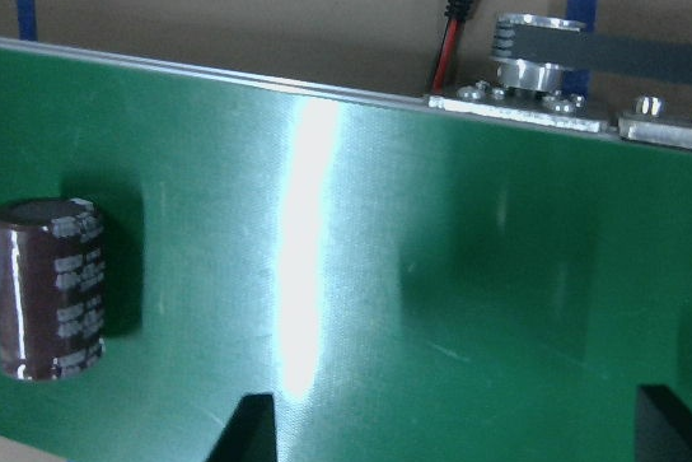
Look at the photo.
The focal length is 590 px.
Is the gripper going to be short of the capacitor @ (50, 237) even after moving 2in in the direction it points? Nope.
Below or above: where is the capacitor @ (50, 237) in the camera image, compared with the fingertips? Above.
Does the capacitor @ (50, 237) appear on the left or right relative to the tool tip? left
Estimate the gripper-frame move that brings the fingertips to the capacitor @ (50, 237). Left 4.6in, up 1.6in, forward 0.7in.
